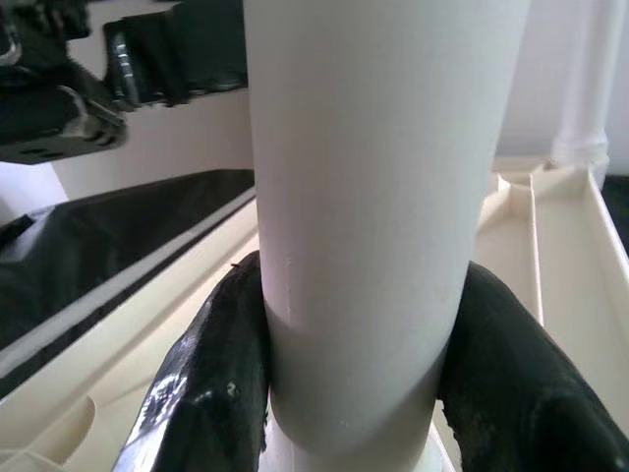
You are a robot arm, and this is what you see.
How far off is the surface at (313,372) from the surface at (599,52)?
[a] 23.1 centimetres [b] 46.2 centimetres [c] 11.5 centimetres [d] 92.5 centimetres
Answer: b
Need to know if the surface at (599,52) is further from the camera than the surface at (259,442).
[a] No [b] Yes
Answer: b
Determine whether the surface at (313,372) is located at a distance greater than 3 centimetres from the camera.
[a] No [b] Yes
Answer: b
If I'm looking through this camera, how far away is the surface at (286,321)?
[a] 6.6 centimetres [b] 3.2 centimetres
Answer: a
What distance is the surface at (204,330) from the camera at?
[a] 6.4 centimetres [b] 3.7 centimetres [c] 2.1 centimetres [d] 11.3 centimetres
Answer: a
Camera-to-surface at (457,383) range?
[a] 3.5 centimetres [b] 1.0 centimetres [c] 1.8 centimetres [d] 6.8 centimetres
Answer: d
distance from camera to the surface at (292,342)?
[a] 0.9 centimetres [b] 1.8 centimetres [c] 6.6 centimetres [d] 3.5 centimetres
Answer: c
